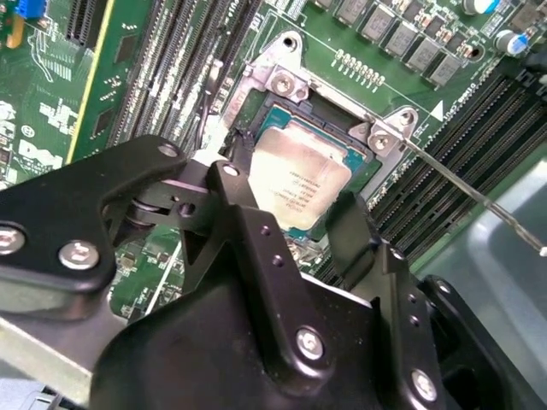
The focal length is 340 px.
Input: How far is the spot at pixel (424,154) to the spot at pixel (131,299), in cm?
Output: It comes to 18.2 cm.
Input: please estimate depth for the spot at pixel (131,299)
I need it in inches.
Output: That's 8.1 in.
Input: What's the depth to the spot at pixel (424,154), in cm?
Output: 13.1 cm, roughly.
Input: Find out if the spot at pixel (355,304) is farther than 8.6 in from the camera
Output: No
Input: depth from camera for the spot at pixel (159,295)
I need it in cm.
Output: 20.3 cm.
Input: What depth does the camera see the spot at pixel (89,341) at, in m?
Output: Roughly 0.062 m from the viewpoint.
